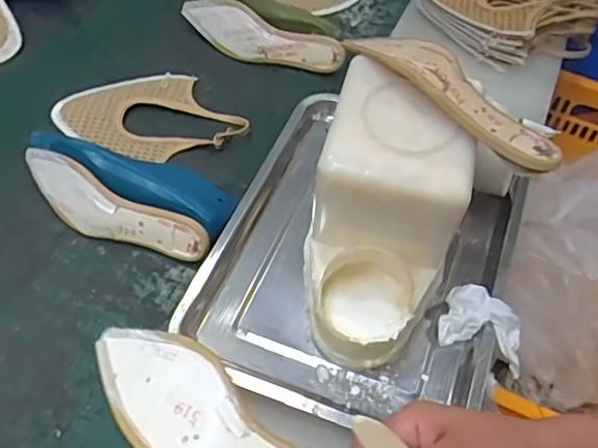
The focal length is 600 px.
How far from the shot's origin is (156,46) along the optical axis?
91.1 cm

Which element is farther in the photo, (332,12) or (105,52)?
(332,12)

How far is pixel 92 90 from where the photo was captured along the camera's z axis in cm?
85.0

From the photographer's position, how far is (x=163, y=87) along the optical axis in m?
0.85

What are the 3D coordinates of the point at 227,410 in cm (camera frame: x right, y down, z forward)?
(-4.6, 12.2, 39.5)

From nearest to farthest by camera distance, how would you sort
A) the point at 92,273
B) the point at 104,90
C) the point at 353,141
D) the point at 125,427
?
the point at 125,427, the point at 353,141, the point at 92,273, the point at 104,90

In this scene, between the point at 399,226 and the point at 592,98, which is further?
the point at 592,98

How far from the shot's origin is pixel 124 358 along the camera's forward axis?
1.461ft

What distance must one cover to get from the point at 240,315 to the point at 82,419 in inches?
6.98

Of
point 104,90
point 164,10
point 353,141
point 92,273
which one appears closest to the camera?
point 353,141

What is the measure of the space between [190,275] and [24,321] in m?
0.18

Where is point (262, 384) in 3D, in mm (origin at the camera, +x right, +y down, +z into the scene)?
(-32, 144, 538)

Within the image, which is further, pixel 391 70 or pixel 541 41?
pixel 541 41

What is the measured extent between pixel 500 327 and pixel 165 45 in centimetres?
64.4

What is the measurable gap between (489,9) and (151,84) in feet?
1.65

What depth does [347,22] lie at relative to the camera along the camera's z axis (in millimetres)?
960

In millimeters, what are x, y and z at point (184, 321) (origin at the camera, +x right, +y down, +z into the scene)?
(-109, 94, 581)

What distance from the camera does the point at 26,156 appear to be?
74.1cm

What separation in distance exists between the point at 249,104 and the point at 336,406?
475mm

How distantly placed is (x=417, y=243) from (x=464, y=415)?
0.19 metres

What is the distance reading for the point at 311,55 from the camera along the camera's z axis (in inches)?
34.73

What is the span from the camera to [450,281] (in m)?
0.62

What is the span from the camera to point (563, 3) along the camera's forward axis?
815 mm
